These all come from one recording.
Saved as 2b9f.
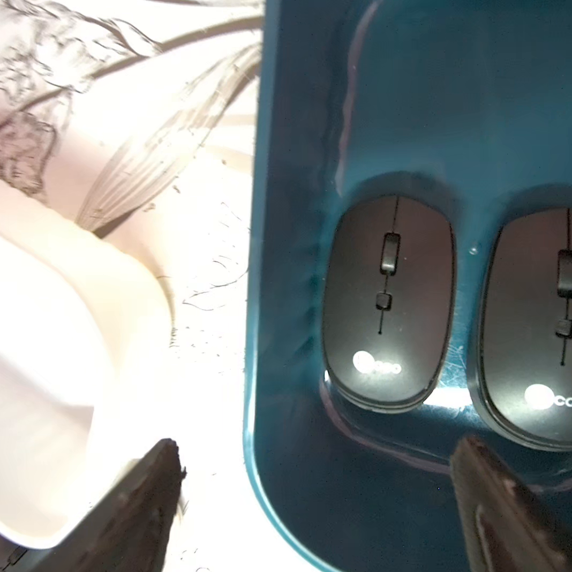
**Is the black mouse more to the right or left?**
Right.

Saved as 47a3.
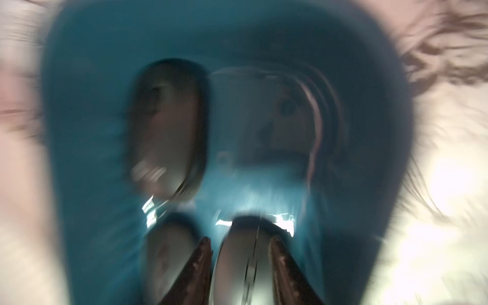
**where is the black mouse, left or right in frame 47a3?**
Left.

